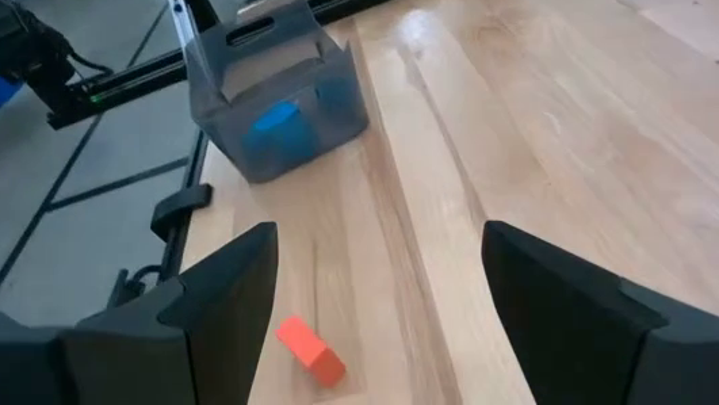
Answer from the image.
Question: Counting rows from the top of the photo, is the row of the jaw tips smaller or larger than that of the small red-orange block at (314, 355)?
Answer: The row number is smaller for the jaw tips.

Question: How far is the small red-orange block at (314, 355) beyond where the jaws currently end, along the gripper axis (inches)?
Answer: About 3.1 in along the axis.

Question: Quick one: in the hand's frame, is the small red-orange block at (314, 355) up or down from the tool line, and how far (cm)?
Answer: The gripper should go 11.6 cm down.

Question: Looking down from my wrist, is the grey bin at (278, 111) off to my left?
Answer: Yes.

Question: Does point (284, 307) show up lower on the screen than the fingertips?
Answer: Yes.

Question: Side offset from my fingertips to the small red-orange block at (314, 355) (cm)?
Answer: 2.2 cm to the left.

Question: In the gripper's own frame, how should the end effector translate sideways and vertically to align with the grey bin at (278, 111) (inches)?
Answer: Move the gripper 2.2 in to the left and 1.1 in down.

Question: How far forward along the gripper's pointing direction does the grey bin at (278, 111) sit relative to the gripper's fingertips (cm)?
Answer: 23.8 cm ahead.

